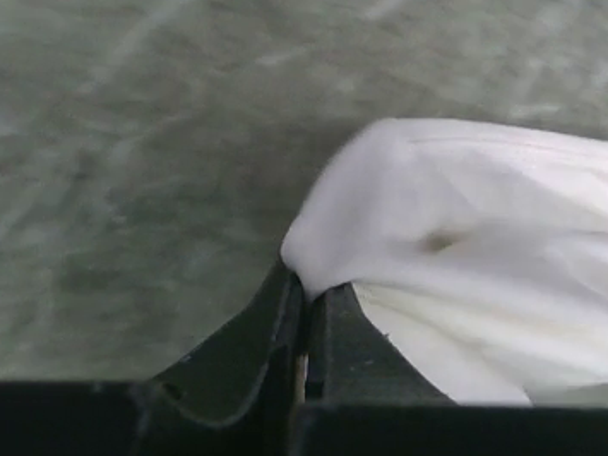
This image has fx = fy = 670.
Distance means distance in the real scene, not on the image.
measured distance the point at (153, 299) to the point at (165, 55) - 3.3 in
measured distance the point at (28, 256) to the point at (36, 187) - 0.9 in
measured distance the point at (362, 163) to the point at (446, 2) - 2.8 in
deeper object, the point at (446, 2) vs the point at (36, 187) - The point at (446, 2)
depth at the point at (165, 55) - 8.7 in
